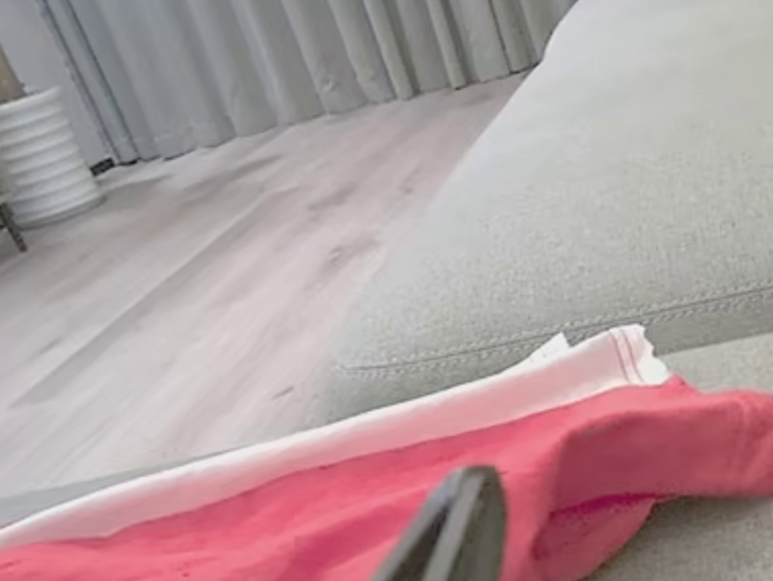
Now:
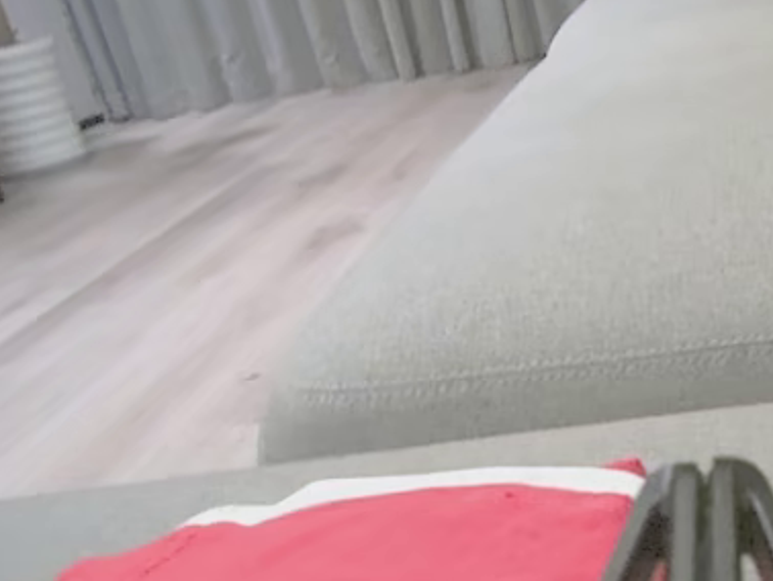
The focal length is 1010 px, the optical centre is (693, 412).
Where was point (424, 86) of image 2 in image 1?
[422, 105]
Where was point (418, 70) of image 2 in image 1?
[415, 89]
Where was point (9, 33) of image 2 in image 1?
[17, 86]
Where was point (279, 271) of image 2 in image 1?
[301, 290]
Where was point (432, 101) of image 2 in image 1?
[432, 117]
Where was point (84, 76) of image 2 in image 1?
[92, 123]
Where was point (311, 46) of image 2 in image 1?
[309, 75]
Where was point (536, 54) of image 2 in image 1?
[530, 62]
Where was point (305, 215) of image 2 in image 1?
[321, 236]
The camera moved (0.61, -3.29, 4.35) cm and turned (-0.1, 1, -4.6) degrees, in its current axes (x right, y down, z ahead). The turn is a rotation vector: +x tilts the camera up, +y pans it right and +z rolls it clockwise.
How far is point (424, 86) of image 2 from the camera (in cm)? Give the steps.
Match in image 1: (422, 105)
Lens distortion: small
Without the rotation = (422, 105) rotated by (0.1, -1, 4.6) degrees = (429, 80)
Parallax in y = 80 - 86 = -6 px, too small to triangulate
Estimated depth ≈ 333.3 cm
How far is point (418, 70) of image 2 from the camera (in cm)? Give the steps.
Match in image 1: (415, 89)
Lens distortion: small
Without the rotation = (415, 89) rotated by (0.1, -1, 4.6) degrees = (423, 63)
Parallax in y = 63 - 70 = -7 px, too small to triangulate
Estimated depth ≈ 351.1 cm
